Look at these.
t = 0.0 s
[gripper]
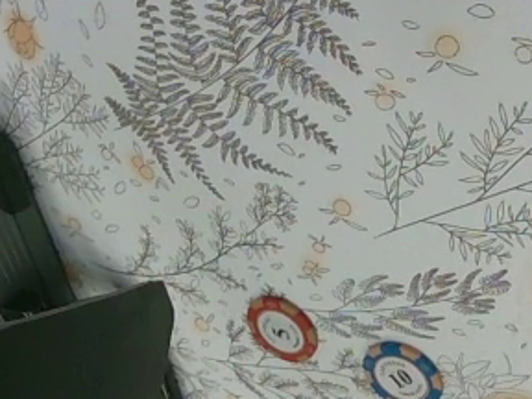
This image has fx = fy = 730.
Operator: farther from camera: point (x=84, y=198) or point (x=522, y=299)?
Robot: Point (x=84, y=198) is the more distant one.
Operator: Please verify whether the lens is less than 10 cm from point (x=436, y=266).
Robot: No.
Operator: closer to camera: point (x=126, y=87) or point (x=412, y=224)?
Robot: Closer: point (x=412, y=224)
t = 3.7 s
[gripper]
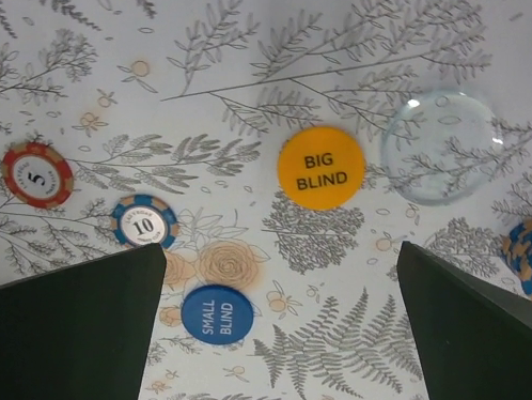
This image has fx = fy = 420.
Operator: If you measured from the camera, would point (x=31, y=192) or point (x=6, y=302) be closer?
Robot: Point (x=6, y=302) is closest.
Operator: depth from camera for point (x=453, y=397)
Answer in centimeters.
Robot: About 10.3 cm.
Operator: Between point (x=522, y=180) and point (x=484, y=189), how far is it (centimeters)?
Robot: approx 2.2 cm
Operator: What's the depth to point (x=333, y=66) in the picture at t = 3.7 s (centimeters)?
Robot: It's about 21.3 cm away.
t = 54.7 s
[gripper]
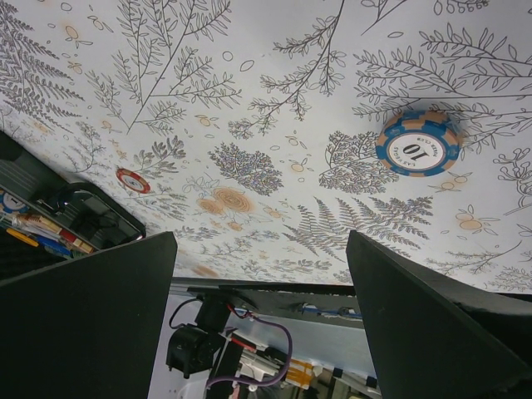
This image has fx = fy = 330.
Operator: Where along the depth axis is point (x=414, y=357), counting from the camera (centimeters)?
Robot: That's 8.8 cm.
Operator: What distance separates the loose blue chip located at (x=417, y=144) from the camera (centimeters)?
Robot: I'd estimate 16.4 cm.
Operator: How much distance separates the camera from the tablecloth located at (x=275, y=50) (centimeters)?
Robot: I'd say 16.1 cm.
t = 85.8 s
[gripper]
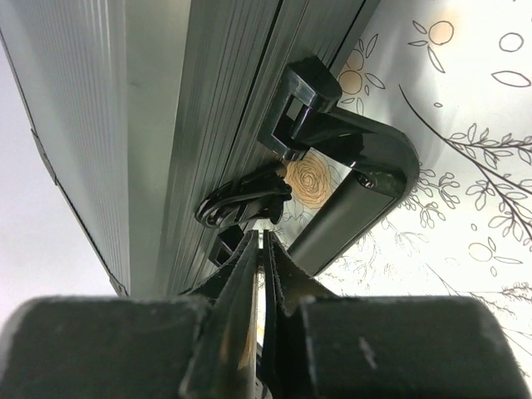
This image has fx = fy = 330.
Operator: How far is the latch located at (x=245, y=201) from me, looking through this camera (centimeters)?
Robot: I'd say 16.4 cm.
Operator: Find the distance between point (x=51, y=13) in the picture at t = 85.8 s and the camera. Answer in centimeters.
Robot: I'd say 11.3 cm.
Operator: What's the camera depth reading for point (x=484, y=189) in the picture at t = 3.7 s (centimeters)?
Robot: It's about 23.7 cm away.
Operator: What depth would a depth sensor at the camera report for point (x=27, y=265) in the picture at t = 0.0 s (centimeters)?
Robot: The camera is 41.2 cm from point (x=27, y=265) in the picture at t = 0.0 s.
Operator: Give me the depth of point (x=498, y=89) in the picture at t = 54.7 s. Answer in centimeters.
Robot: About 13.8 cm from the camera.
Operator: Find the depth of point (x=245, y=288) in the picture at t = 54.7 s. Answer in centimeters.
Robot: Around 56.6 cm.
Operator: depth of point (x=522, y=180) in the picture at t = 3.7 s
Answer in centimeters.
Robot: The depth is 23.3 cm.
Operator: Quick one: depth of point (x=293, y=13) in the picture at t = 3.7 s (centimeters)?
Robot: 20.3 cm or so.
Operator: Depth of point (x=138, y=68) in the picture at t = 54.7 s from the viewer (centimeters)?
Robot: About 20.7 cm.
